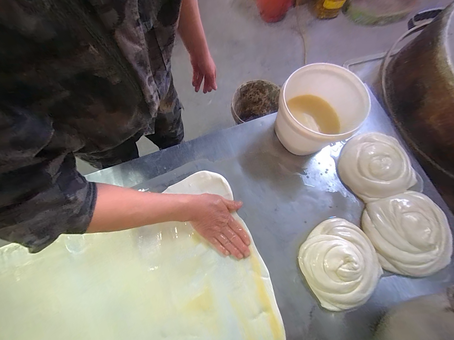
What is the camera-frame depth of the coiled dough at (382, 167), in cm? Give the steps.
Edge pixels: (340, 178), (408, 155)
Real size parallel to the image plane: about 19.2 cm
Size in pixels = sqrt((408 - 340)^2 + (178 - 155)^2) = 72 px
Focal length: about 190 px
Depth = focal length * real size / size in pixels = 190 * 19.2 / 72 = 50.7 cm
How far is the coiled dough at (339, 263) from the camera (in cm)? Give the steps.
Edge pixels: (318, 223), (362, 304)
Real size parallel to the image plane: about 21.3 cm
Size in pixels = sqrt((362 - 318)^2 + (304 - 223)^2) = 92 px
Depth = focal length * real size / size in pixels = 190 * 21.3 / 92 = 44.0 cm
